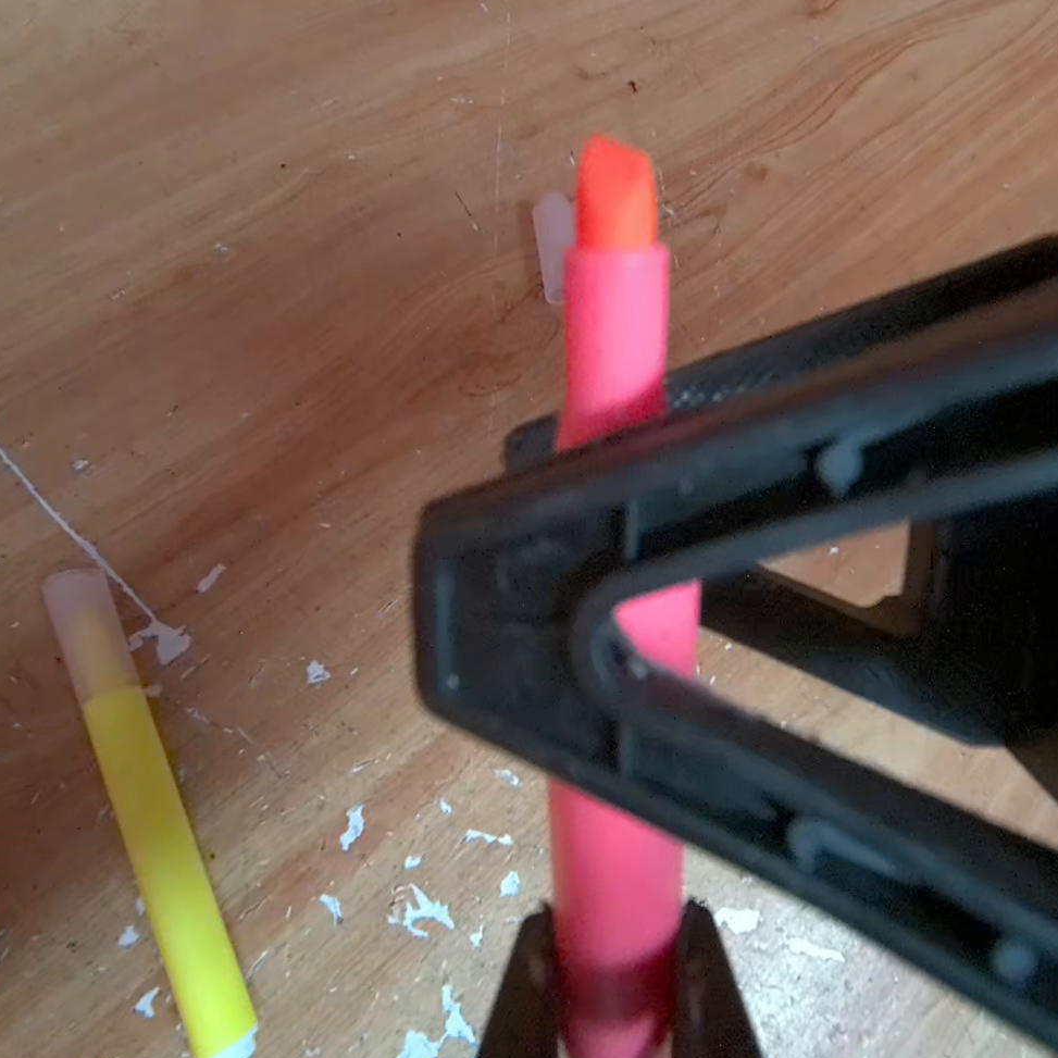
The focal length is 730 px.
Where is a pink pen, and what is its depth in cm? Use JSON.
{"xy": [620, 1043], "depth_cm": 7.7}
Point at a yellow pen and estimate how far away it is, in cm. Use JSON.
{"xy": [170, 871], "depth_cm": 19.8}
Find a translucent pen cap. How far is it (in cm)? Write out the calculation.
Location: (75, 590)
Opposite edges: (69, 571), (109, 693)
Apparent span = √((109 - 69)² + (693 - 571)²) = 128 px
Physical span ≈ 3.7 cm
Distance from the camera = focal length × physical span / apparent span = 730 × 3.7 / 128 = 21.1 cm
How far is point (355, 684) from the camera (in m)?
0.230
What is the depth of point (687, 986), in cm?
7.5
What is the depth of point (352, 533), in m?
0.242
